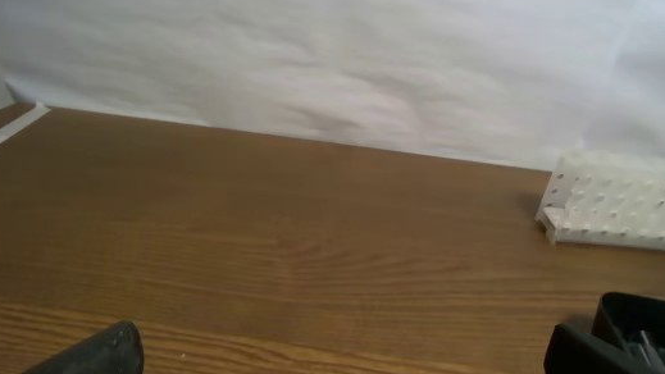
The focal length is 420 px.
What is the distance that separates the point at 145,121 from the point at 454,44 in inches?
18.77

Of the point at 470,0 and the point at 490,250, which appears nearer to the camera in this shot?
the point at 490,250

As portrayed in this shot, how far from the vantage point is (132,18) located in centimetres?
60.1

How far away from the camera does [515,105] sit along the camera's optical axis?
58.4 centimetres

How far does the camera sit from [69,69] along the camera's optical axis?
2.136 feet

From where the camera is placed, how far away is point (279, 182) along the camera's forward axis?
0.52m

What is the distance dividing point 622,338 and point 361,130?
424mm

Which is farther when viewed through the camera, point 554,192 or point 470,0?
point 470,0

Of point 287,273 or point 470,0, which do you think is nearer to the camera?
point 287,273

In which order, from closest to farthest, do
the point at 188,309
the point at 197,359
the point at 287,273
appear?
the point at 197,359, the point at 188,309, the point at 287,273

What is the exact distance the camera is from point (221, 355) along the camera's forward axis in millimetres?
294

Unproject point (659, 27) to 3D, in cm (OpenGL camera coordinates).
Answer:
(41.5, 20.2, -51.8)

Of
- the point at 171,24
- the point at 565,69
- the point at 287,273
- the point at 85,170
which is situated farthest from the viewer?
the point at 171,24

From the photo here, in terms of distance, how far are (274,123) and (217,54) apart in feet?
0.42

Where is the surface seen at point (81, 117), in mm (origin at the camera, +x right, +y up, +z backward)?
(-390, 109, -653)

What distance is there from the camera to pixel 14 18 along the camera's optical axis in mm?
624

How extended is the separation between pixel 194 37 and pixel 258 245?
354 mm

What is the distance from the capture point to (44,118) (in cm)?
63.6

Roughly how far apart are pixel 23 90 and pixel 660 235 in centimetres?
91.5

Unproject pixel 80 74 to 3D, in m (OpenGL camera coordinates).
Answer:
(-0.391, 0.174, -0.652)

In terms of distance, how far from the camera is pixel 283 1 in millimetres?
562

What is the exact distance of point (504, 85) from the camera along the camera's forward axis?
1.885ft

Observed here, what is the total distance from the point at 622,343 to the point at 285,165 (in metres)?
0.41
